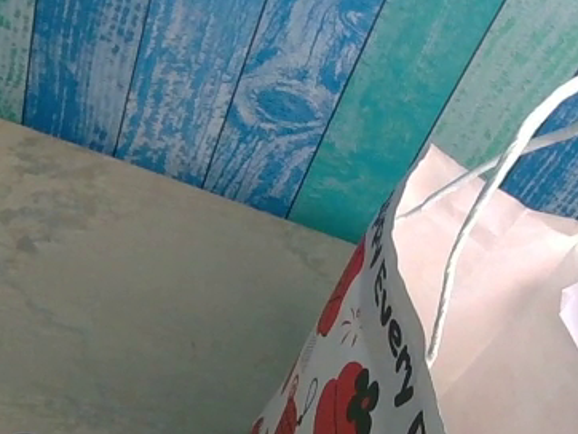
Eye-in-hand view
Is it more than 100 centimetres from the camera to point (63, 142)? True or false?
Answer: False.
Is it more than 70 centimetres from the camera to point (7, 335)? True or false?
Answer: False.
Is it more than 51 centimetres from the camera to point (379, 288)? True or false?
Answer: False.
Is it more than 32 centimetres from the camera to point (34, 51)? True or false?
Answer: True.
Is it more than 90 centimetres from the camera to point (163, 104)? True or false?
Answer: False.
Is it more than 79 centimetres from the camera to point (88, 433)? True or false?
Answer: False.
